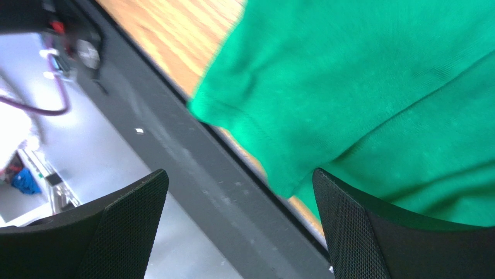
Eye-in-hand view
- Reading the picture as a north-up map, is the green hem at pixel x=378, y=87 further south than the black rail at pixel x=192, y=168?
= no
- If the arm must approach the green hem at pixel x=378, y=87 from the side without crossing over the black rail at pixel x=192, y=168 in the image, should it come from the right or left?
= right
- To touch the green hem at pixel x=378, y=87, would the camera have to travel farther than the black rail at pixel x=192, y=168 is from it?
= no
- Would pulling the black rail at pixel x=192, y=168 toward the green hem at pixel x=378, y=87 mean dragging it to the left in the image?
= no
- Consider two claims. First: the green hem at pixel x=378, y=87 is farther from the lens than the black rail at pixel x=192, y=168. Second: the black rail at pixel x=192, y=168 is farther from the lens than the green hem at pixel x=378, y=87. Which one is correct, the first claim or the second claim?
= the second claim
